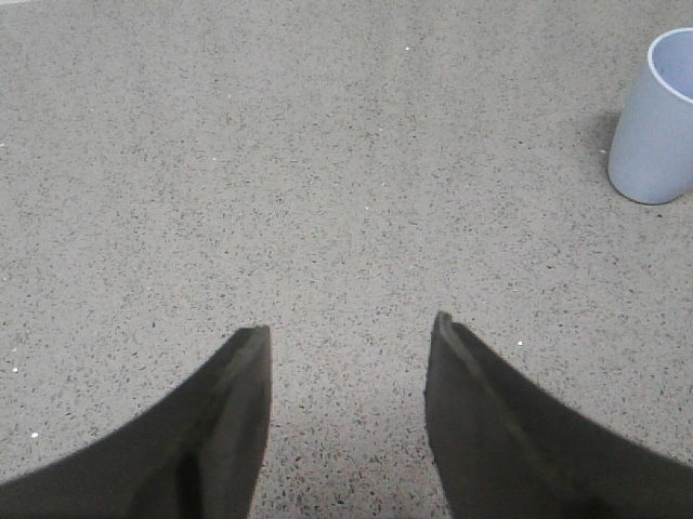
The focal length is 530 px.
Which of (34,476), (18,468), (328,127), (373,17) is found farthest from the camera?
(373,17)

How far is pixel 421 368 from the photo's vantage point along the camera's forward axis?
0.334m

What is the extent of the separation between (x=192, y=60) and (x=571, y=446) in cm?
51.3

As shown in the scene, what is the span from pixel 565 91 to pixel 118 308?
1.319 feet

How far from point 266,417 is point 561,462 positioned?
0.064 metres

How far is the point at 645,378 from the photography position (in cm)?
32.6

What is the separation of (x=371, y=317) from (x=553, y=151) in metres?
0.207

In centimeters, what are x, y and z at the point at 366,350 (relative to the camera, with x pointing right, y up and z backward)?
(1.2, -7.4, -34.1)

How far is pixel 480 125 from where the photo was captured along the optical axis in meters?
0.448

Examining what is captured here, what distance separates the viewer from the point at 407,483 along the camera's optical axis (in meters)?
0.298

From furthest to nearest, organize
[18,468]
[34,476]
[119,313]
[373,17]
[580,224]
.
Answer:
[373,17], [580,224], [119,313], [18,468], [34,476]

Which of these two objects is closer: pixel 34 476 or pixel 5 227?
pixel 34 476

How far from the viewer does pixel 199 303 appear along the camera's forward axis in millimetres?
364

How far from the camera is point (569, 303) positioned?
0.355m

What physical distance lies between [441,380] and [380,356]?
9.31 inches

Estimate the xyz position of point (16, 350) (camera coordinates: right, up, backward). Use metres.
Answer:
(-0.216, -0.075, -0.350)

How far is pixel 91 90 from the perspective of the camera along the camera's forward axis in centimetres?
49.0

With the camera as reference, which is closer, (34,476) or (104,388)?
(34,476)

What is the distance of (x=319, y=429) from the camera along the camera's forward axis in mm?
316

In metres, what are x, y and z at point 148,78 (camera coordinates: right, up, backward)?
(-0.185, 0.146, -0.497)

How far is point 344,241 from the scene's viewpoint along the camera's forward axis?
388 mm

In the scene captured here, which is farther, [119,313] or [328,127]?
[328,127]

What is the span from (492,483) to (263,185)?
35.8cm
